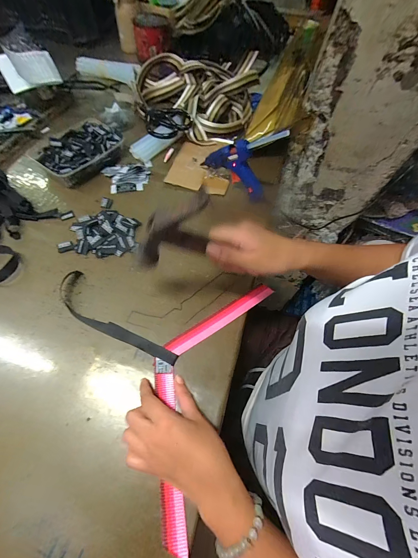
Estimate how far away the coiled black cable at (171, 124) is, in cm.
53.5
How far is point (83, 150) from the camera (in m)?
0.487
